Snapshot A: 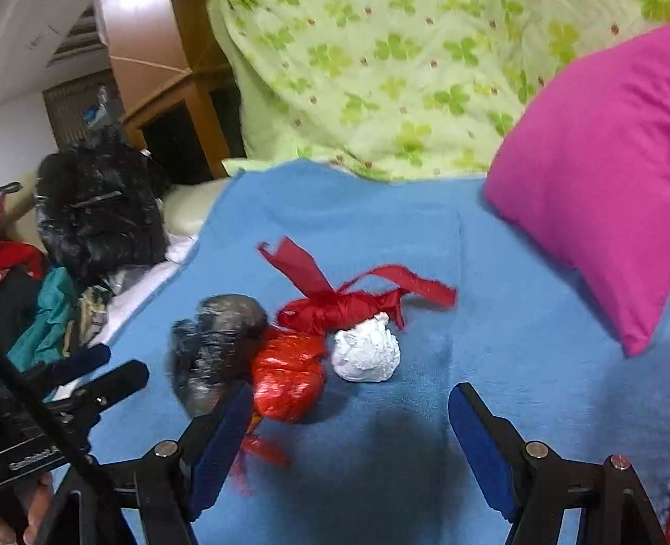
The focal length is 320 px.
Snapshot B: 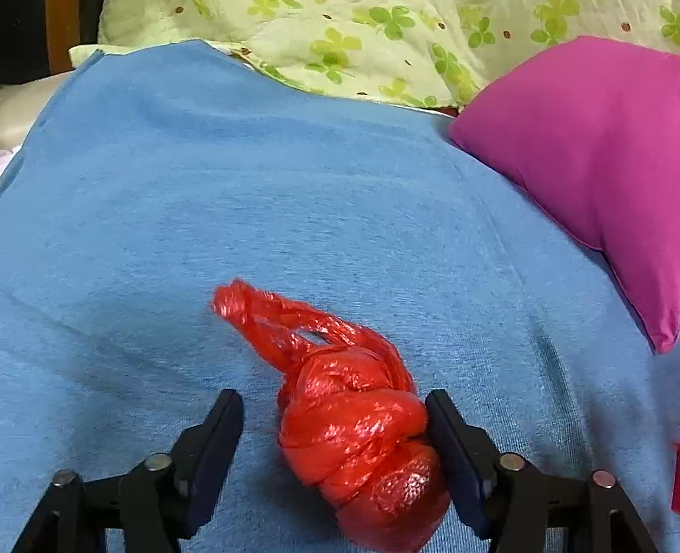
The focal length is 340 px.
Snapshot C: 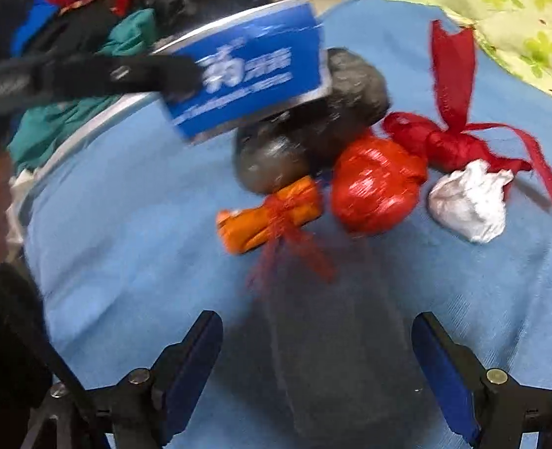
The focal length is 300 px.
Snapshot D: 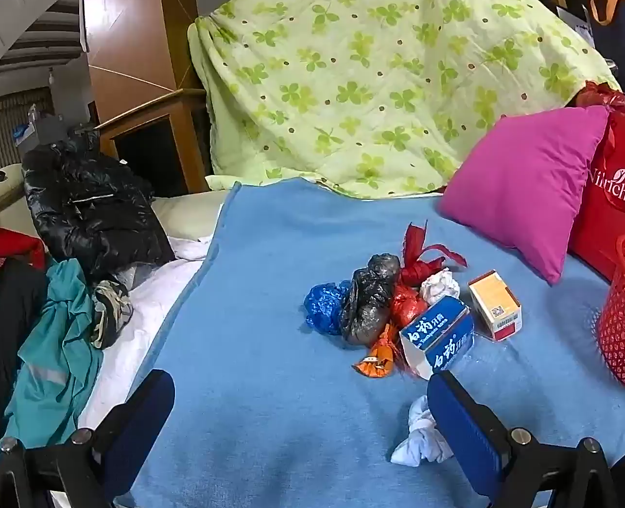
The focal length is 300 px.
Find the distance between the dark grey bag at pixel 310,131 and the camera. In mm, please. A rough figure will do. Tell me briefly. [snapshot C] Maybe 175 millimetres.
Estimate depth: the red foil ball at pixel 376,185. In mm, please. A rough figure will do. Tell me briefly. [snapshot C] Around 170 millimetres.
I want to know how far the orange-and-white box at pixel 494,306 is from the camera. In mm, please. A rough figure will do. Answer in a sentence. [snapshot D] It's roughly 321 millimetres from the lens.
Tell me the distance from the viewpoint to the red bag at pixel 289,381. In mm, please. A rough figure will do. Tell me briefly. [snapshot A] Depth: 227 millimetres.
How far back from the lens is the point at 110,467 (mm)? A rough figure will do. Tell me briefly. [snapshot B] Around 100 millimetres.
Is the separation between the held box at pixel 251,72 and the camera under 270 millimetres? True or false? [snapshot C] True
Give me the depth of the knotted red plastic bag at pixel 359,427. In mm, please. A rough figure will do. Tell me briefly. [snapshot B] 87 millimetres or so.
